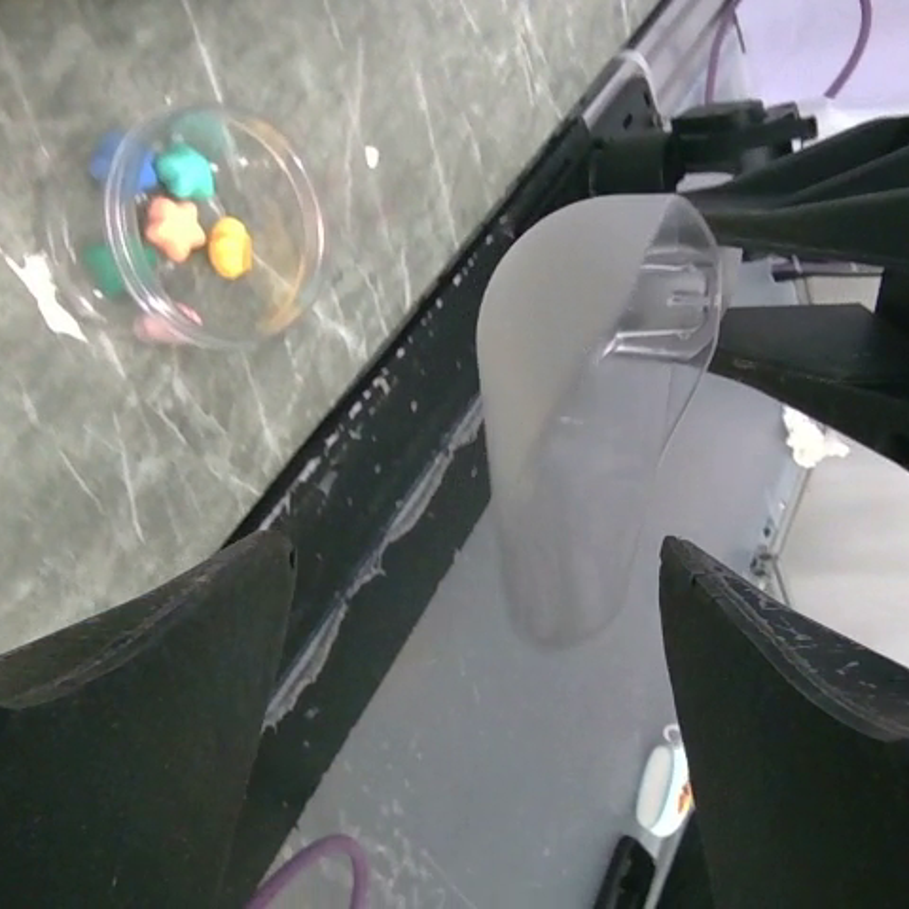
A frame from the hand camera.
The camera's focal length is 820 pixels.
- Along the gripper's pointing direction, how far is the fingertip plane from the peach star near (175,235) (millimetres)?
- about 178 millimetres
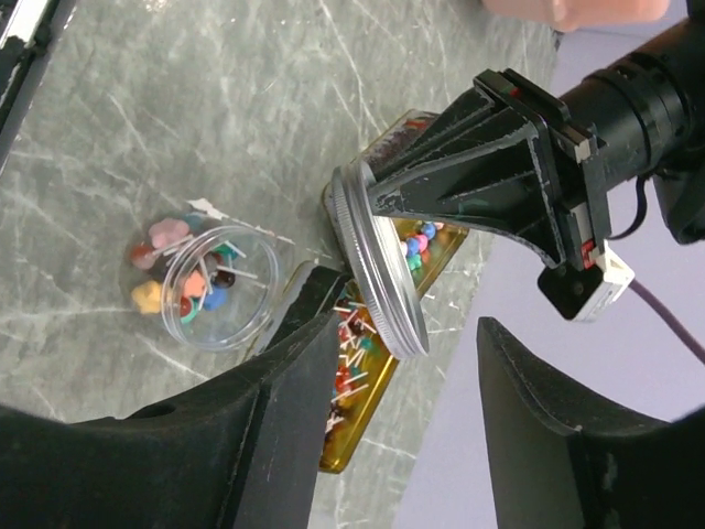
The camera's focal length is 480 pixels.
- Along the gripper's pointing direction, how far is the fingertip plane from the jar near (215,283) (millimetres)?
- about 126 millimetres
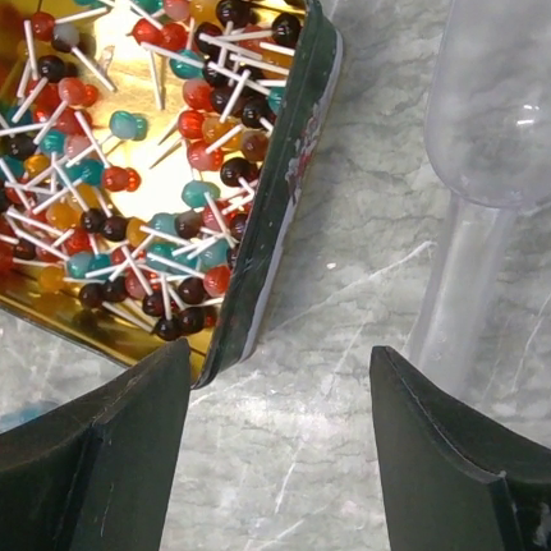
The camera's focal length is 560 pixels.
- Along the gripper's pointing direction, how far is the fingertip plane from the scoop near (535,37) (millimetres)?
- about 141 millimetres
